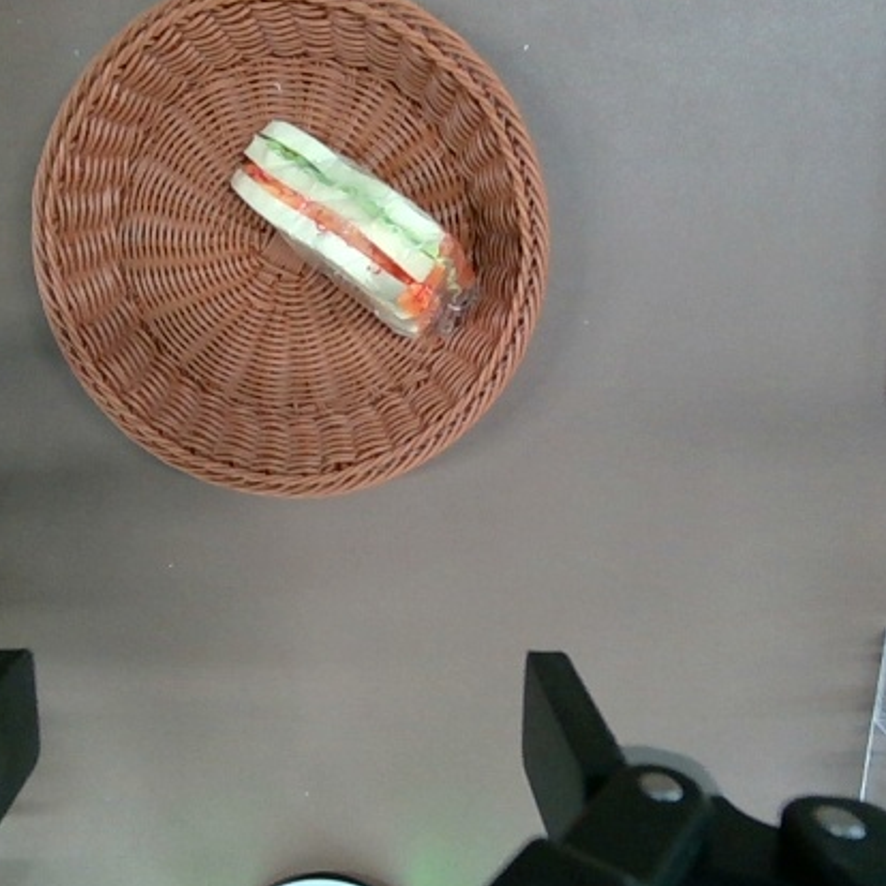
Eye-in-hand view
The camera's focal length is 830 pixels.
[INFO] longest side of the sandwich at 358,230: 16 cm
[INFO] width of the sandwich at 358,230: 5 cm
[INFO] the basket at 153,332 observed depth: 53 cm
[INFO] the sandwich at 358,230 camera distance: 41 cm
